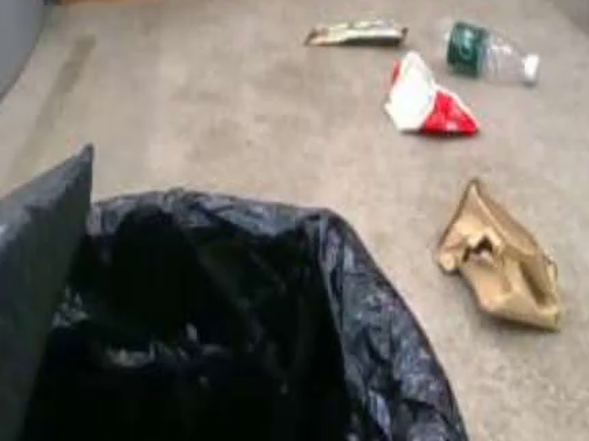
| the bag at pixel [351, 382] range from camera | 279mm |
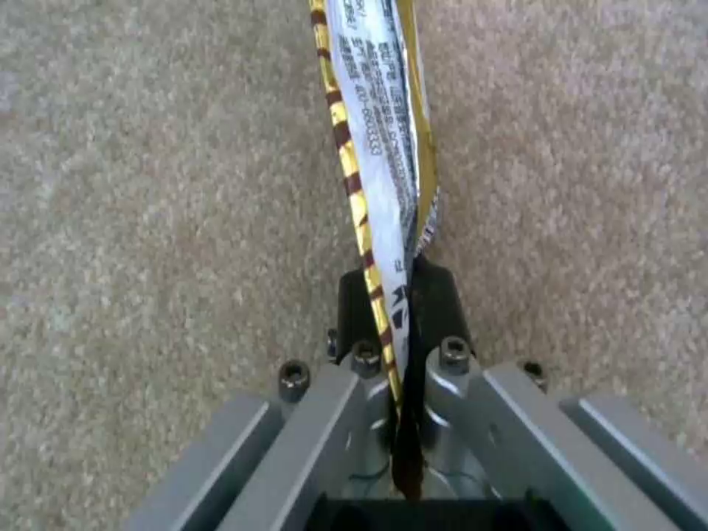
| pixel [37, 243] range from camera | 129mm |
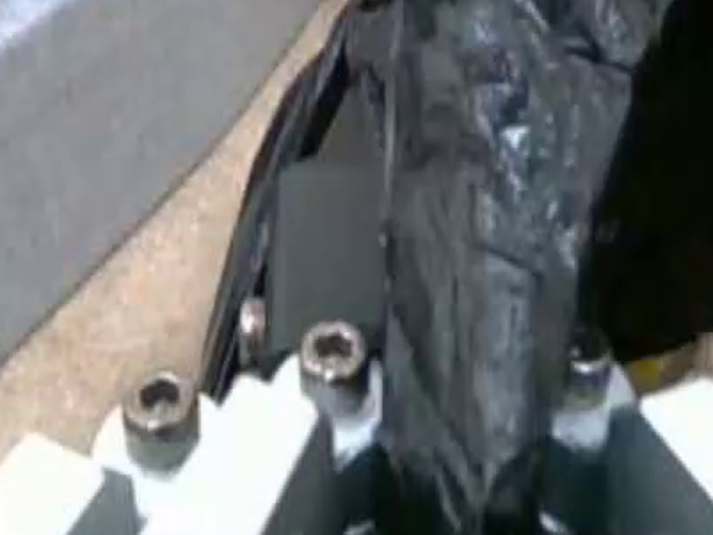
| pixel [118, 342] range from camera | 584mm |
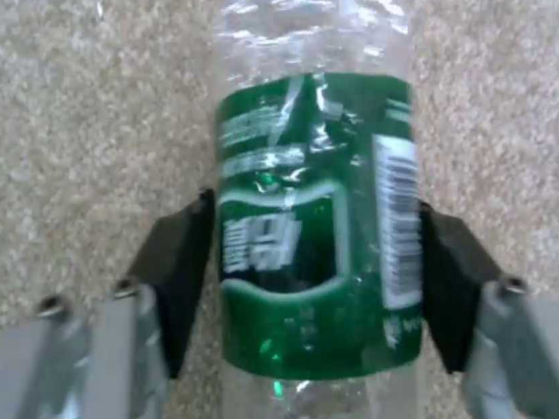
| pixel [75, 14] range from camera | 132mm |
